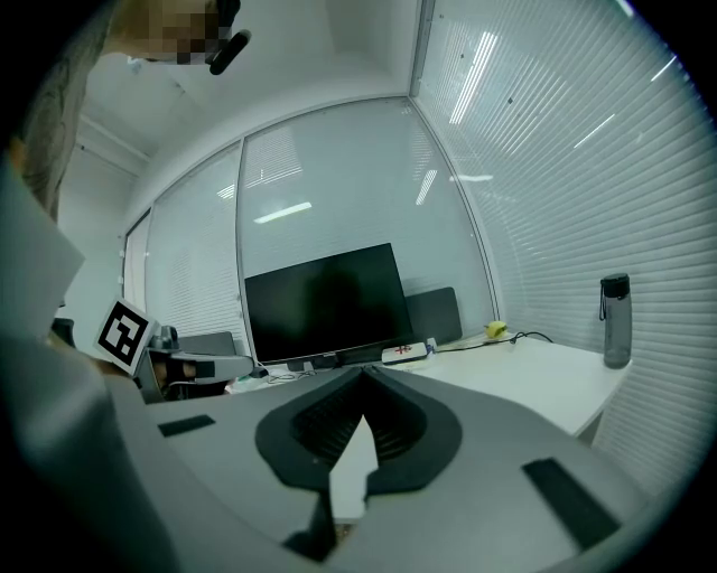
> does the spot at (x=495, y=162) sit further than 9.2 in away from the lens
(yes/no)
yes
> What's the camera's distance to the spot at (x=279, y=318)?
60.5 cm
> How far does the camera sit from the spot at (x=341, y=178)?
81.5 cm
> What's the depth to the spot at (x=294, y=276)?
62.1 cm
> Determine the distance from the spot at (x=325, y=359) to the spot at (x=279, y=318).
26.9 cm
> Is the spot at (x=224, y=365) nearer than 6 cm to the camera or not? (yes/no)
no
